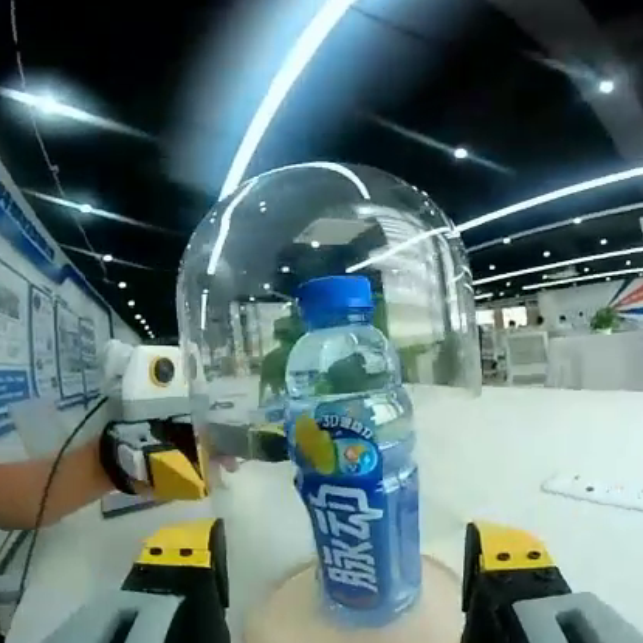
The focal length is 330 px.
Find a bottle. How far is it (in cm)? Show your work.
Pixel: (361, 580)
Edges: (292, 457), (412, 446)
Apparent size = √((412 − 292)² + (457 − 446)²) = 121 px
Physical size ≈ 6.0 cm
Distance from the camera = focal length × physical size ÷ apparent size = 330 × 6.0 ÷ 121 = 16.4 cm
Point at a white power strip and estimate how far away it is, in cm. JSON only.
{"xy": [606, 491], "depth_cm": 26.0}
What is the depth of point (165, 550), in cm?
7.2
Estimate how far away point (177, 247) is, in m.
3.770
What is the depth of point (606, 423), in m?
0.468
